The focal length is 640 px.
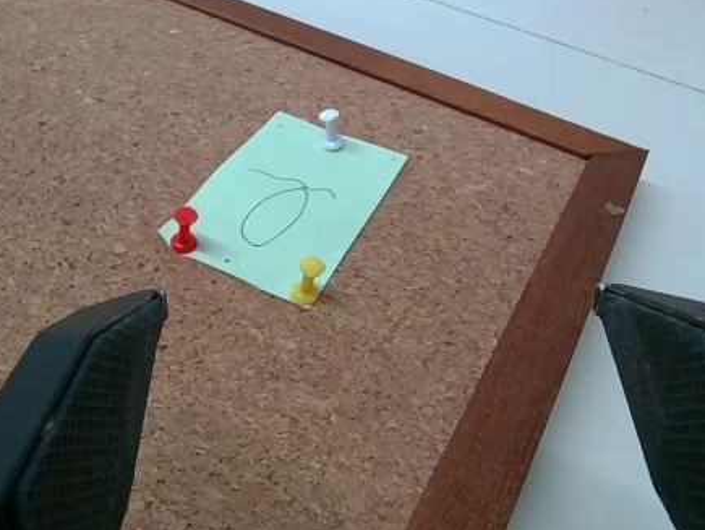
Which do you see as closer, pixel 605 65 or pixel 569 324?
pixel 569 324

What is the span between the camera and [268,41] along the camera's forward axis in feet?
0.883

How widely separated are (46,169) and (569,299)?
164mm

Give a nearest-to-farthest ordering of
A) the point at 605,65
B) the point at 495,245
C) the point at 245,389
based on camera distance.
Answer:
the point at 245,389, the point at 495,245, the point at 605,65

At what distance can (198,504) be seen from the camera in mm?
131

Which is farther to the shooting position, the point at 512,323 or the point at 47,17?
the point at 47,17

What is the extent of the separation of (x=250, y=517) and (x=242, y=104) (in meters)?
0.153

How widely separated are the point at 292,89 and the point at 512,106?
0.087 metres

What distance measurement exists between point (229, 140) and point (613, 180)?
136 millimetres

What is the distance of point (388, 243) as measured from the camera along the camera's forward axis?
19.2 centimetres

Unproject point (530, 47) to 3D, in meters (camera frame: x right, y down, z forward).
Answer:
(0.090, -0.110, 0.323)

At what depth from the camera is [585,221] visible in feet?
0.694

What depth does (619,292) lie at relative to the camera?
98 mm

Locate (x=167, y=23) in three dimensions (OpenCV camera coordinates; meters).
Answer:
(-0.080, -0.105, 0.268)

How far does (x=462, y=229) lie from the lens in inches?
7.94

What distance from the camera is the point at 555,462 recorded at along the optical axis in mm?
167

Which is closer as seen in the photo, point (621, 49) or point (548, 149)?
point (548, 149)

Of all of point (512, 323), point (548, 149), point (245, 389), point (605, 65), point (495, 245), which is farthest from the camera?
point (605, 65)

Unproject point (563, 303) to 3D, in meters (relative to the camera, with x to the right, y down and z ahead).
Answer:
(0.060, 0.011, 0.184)

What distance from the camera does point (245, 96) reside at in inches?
9.34

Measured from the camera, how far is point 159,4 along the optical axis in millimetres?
278

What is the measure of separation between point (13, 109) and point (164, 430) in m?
0.138

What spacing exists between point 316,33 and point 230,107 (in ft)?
0.226
